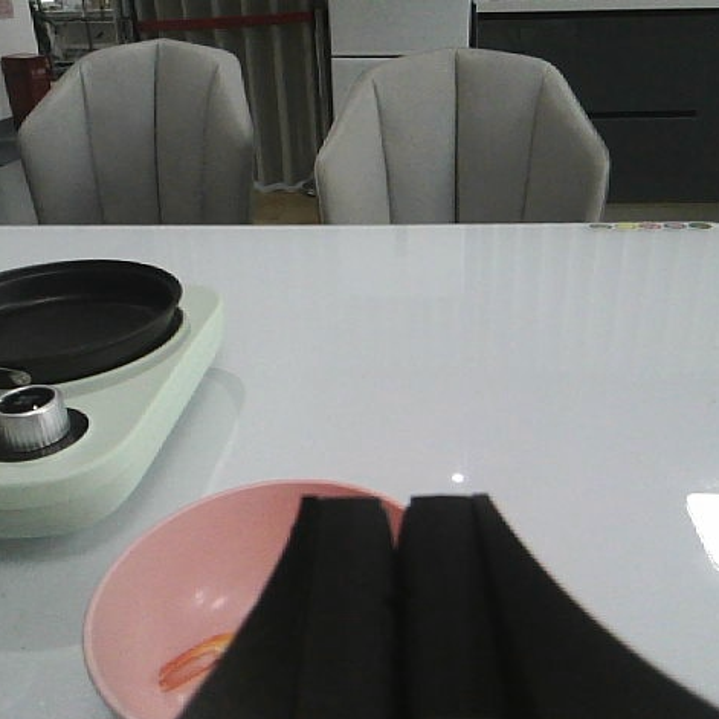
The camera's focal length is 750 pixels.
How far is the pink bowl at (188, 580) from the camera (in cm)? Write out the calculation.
Real size ≈ 12.6 cm
Edge pixels: (94, 682), (332, 482)
Apparent size = √((332 − 94)² + (682 − 482)²) = 311 px
Depth = focal length × real size ÷ apparent size = 750 × 12.6 ÷ 311 = 30.4 cm
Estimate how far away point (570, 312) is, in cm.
65.5
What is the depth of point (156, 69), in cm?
157.7
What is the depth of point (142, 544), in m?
0.30
